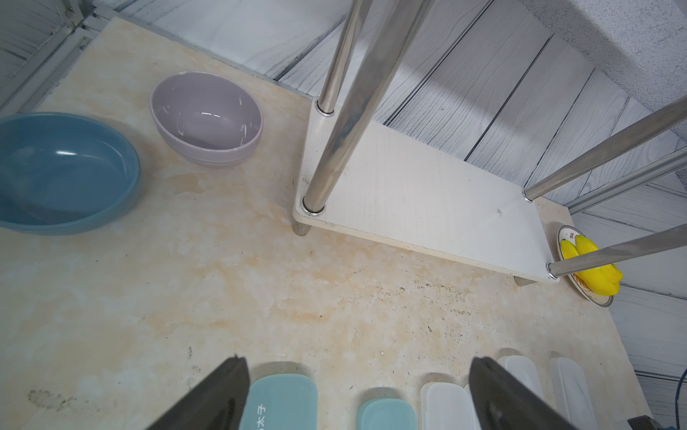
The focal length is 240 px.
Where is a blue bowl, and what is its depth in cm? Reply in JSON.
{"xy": [70, 166], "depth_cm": 24.5}
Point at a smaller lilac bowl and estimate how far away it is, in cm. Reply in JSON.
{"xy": [206, 114], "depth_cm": 31.2}
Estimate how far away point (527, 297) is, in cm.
48.6
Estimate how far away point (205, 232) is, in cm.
28.2
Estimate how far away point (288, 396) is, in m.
0.247
